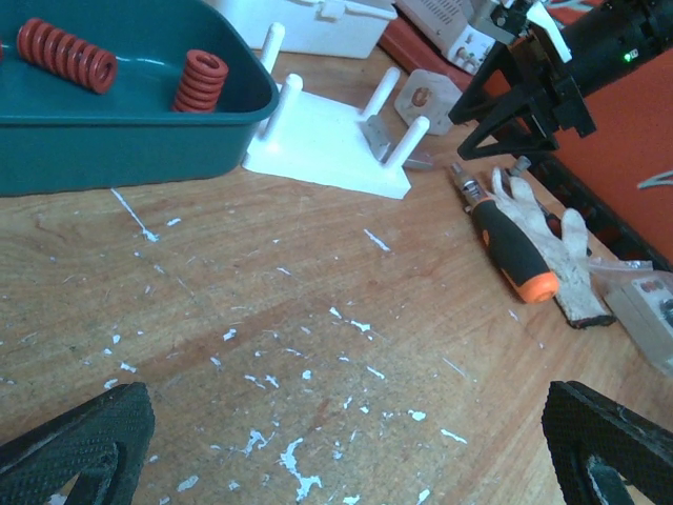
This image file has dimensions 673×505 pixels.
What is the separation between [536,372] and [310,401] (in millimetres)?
202

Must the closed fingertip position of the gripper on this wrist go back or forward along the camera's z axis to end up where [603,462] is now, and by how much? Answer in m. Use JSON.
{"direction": "back", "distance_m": 0.021}

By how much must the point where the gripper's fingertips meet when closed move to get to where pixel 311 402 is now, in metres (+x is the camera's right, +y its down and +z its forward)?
(-0.018, 0.047, 0.132)

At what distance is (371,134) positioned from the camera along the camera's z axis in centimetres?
40.2

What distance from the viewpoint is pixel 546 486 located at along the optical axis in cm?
26.2

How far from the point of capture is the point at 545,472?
0.882 ft

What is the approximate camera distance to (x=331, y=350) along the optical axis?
0.834 feet

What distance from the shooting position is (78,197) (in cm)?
24.0

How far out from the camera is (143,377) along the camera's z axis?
0.20 metres

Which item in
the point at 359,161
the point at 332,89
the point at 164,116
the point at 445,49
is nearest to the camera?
the point at 164,116

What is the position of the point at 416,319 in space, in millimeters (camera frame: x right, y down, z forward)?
(54, 46, 305)

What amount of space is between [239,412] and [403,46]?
1.917 feet

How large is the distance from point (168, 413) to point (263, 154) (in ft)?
0.67

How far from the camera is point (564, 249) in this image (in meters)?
0.46

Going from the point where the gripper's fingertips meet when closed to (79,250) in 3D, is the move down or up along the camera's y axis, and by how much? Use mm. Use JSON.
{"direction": "up", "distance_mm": 37}

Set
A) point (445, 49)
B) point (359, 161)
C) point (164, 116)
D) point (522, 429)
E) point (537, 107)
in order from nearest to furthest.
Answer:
1. point (164, 116)
2. point (522, 429)
3. point (537, 107)
4. point (359, 161)
5. point (445, 49)

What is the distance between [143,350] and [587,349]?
0.38 m

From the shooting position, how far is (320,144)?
0.36 m

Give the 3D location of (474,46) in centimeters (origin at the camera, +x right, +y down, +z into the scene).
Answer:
(19.2, -30.8, 59.4)

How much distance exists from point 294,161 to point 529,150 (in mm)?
201

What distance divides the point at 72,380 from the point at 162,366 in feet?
0.12

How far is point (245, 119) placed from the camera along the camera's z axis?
250mm

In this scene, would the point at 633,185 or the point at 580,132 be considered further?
the point at 633,185

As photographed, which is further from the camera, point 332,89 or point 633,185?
point 633,185

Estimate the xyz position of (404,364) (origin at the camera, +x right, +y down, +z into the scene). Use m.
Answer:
(0.040, 0.071, 0.273)

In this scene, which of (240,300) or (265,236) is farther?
(265,236)

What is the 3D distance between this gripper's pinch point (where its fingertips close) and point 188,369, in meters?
0.14
